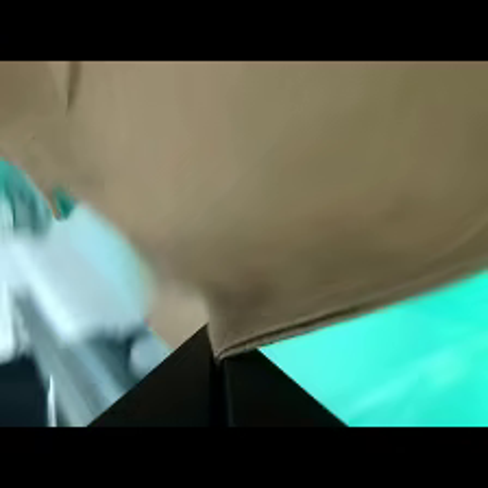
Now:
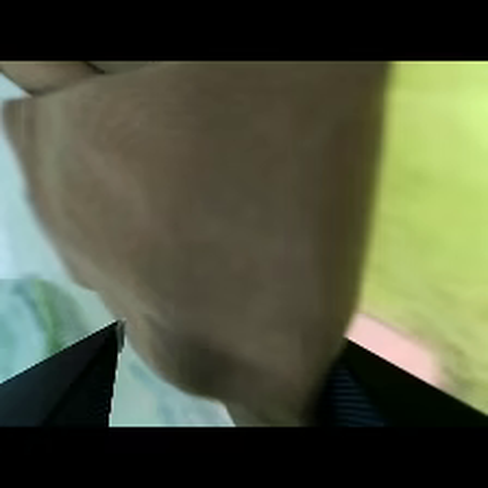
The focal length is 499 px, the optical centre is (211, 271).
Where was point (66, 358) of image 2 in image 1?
on the gripper
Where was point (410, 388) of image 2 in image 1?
on the gripper
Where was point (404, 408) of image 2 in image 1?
on the gripper
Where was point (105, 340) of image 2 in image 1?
on the gripper
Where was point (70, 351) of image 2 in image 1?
on the gripper
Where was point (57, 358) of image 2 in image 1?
on the gripper
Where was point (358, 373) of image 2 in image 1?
on the gripper
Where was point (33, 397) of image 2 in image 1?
on the gripper
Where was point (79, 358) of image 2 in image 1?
on the gripper
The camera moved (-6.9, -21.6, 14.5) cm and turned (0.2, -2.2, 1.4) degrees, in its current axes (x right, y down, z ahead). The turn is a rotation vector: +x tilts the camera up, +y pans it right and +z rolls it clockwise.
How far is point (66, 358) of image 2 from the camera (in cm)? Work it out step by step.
In image 1: it moves with the camera, so can't triangulate
Estimated depth ≈ 16.0 cm
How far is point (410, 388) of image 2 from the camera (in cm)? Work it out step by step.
In image 1: it moves with the camera, so can't triangulate
Estimated depth ≈ 14.0 cm
